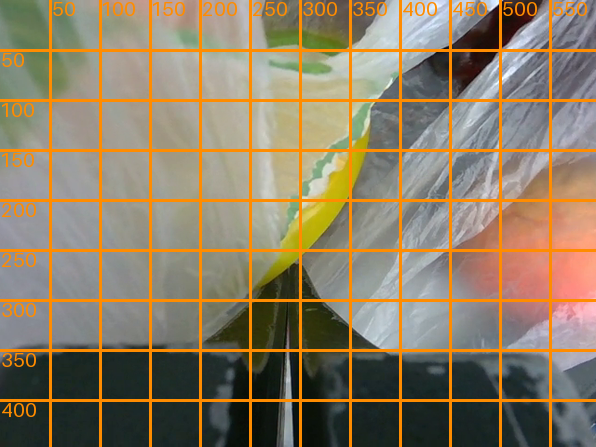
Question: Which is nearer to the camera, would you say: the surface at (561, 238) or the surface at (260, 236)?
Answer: surface at (260, 236)

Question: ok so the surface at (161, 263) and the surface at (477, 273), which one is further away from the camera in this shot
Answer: surface at (477, 273)

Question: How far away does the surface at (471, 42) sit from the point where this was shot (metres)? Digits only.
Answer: 0.162

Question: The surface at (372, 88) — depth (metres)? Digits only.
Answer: 0.146

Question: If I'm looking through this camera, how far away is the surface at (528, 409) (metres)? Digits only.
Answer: 0.030

